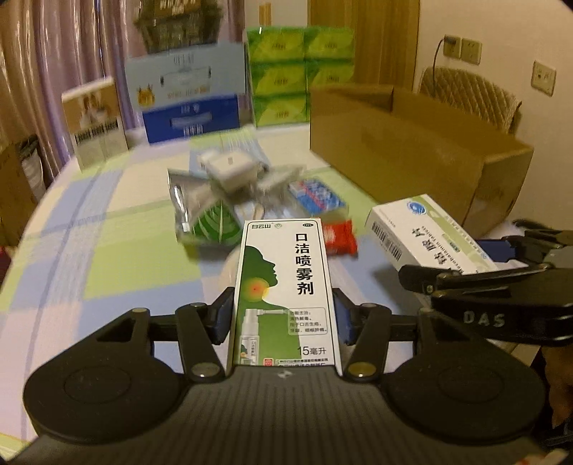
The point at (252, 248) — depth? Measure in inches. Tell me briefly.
From the lens, the point at (252, 248) is about 6.2in away.

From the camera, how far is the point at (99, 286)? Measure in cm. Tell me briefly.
From the viewpoint of this photo, the point at (99, 286) is 24.6cm away.

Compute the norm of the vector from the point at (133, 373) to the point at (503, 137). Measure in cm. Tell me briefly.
The 3D distance between the point at (133, 373) and the point at (503, 137) comes to 49.6cm.

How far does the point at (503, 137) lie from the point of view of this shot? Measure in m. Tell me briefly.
The distance between the lens and the point at (503, 137) is 0.301m.

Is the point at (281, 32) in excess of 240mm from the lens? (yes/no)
yes

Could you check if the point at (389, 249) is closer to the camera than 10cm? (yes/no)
no

